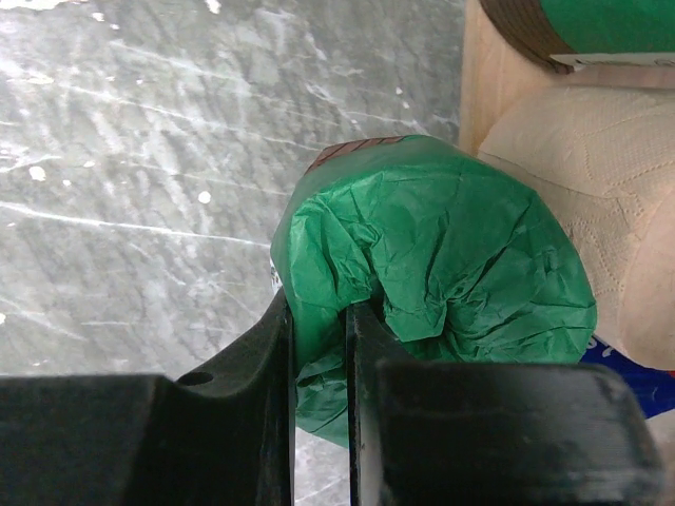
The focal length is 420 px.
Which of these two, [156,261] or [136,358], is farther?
[136,358]

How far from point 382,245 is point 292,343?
0.041 m

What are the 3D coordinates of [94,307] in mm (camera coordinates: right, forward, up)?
(-174, 284, -40)

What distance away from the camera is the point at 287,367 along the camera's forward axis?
0.079 m

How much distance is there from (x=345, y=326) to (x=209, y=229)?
201 millimetres

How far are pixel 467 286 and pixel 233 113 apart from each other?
19.2cm

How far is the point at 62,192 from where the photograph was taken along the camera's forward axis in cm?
25.0

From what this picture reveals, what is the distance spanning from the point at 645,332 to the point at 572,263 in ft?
0.200

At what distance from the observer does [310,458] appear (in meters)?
0.063

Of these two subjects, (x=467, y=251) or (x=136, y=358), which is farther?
(x=136, y=358)

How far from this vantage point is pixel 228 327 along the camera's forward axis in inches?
12.44

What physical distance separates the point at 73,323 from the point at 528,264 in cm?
29.6

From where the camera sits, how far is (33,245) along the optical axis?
0.258 metres

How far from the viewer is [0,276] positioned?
26.1cm

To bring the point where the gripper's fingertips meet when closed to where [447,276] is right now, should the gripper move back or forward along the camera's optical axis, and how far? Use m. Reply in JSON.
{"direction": "back", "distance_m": 0.027}

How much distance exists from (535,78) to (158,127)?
21.6 cm

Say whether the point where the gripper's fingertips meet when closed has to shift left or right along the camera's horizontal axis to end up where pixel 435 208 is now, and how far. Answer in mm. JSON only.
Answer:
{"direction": "right", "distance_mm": 29}

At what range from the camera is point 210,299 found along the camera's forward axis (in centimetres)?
30.3

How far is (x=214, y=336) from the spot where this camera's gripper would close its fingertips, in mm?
199

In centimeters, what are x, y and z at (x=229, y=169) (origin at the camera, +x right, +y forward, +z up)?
(-7.5, 26.8, 5.2)

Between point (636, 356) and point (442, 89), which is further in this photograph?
point (442, 89)

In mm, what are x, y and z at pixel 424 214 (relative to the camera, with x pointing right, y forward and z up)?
(23, 119, 10)

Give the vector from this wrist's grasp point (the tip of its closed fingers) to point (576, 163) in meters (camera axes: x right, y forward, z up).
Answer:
(0.089, 0.004, 0.049)

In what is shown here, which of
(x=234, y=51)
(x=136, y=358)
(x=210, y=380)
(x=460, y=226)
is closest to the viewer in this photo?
(x=210, y=380)

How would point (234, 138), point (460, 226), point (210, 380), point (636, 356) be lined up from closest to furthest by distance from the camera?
point (210, 380) < point (460, 226) < point (636, 356) < point (234, 138)

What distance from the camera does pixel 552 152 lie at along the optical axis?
0.166 m

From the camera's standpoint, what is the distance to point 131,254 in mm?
275
